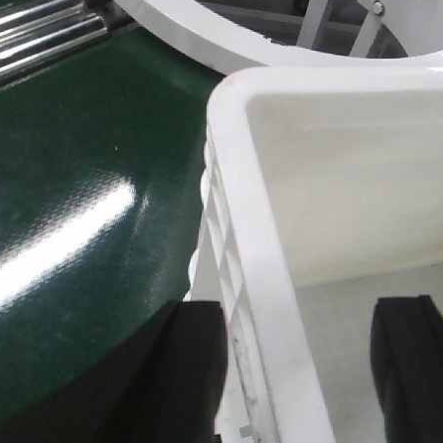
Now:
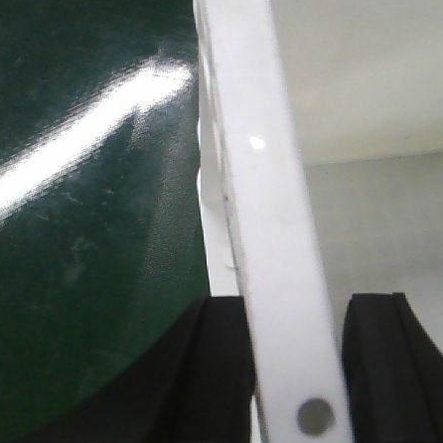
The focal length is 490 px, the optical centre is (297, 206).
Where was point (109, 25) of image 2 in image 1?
[100, 179]
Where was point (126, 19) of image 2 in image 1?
[115, 173]
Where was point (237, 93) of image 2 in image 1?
[252, 272]
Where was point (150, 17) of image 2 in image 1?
[136, 170]
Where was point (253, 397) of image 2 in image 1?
on the gripper
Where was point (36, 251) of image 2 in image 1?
[28, 391]
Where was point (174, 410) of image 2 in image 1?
on the gripper
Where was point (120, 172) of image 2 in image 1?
[109, 309]
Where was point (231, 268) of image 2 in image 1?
hidden
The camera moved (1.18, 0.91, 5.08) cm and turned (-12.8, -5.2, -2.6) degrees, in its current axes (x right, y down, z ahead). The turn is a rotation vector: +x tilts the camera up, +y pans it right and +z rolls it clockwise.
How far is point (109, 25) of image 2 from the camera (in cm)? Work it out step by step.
Same point in image 1: (100, 179)
Lens distortion: small
Without the rotation = (100, 179) rotated by (12.8, 5.2, 2.6) degrees = (147, 60)
Disparity in x = 147 - 109 = 38 px
Pixels from centre = 147 - 297 = -150 px
Depth = (focal length * move right - pixels from centre * move ahead) / disparity = (490 * 1.18 - (-150) * 5.08) / 38 = (578.2 - (-762)) / 38 = 1340.2 / 38 = 35.3 cm
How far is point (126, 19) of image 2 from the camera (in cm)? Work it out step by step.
Same point in image 1: (115, 173)
Lens distortion: small
Without the rotation = (115, 173) rotated by (12.8, 5.2, 2.6) degrees = (162, 55)
Disparity in x = 162 - 126 = 36 px
Pixels from centre = 162 - 297 = -135 px
Depth = (focal length * move right - pixels from centre * move ahead) / disparity = (490 * 1.18 - (-135) * 5.08) / 36 = (578.2 - (-685.8)) / 36 = 1264 / 36 = 35.1 cm
